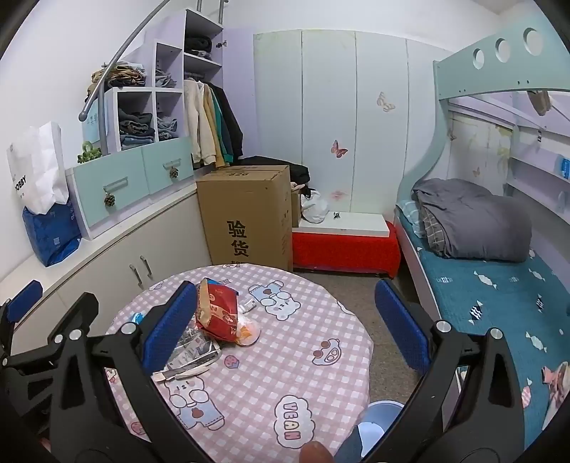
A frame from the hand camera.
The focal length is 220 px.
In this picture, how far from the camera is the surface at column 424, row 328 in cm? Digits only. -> 6.6
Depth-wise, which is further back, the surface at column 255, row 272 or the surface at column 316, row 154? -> surface at column 316, row 154
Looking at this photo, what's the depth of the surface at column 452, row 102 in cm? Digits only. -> 112.5
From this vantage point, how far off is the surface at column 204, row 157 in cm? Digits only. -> 120.8
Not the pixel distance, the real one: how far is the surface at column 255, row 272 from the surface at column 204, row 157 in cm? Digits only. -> 90.7
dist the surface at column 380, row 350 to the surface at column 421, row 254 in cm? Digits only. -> 59.1
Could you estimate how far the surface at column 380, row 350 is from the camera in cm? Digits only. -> 97.3
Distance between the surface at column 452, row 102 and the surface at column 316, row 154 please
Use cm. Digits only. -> 120.4
